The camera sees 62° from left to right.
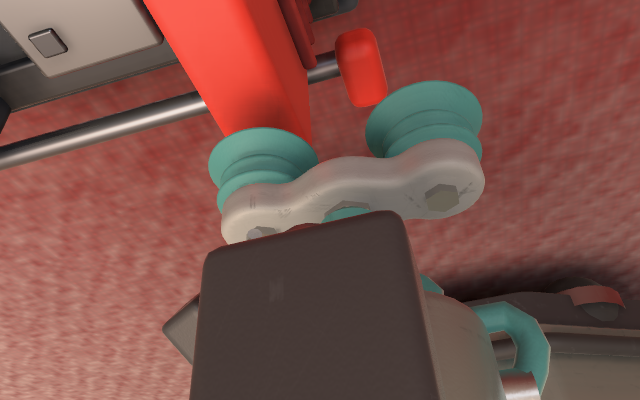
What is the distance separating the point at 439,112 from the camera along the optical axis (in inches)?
5.32

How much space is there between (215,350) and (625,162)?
434mm

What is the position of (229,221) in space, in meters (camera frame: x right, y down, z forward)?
(-0.024, 0.006, 0.137)

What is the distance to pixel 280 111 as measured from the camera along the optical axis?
0.169m

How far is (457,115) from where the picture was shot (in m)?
0.136

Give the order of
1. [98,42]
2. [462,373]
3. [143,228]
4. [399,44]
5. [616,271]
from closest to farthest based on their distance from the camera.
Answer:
[462,373] < [98,42] < [399,44] < [143,228] < [616,271]

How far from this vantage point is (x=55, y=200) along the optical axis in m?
0.413

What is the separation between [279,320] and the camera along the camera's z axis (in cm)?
7.0

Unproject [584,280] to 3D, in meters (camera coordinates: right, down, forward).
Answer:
(0.261, 0.079, 0.521)

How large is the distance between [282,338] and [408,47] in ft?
0.937

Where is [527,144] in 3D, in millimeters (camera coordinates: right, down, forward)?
(155, -42, 396)

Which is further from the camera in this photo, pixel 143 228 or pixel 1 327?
pixel 1 327

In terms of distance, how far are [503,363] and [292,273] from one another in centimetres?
43.5

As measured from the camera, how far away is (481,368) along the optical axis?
0.092 meters

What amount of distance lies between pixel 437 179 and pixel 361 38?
0.106 meters

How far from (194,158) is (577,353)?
1.175 feet

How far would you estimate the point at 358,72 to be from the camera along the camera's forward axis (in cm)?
22.1

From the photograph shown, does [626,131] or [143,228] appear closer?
[626,131]

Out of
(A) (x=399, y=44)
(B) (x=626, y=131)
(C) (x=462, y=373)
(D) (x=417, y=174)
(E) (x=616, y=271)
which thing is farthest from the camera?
(E) (x=616, y=271)

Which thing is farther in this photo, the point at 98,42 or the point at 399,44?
the point at 399,44

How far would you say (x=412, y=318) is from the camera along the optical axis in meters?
0.065

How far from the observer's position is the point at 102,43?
0.228m

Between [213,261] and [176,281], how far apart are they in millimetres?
456
